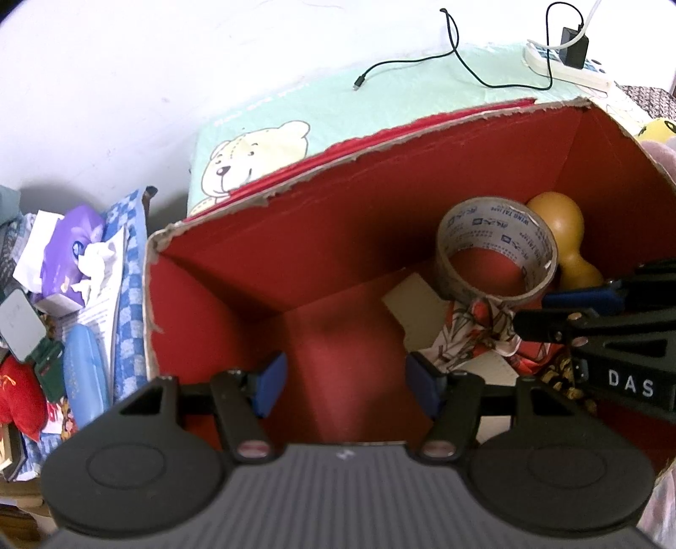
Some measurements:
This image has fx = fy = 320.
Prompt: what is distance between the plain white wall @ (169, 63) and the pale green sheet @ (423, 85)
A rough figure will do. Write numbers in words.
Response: Thirty-nine centimetres.

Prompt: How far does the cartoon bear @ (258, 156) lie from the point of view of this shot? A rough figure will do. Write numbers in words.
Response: Thirty-six centimetres.

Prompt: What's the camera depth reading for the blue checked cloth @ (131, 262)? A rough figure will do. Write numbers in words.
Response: Thirty-four centimetres.

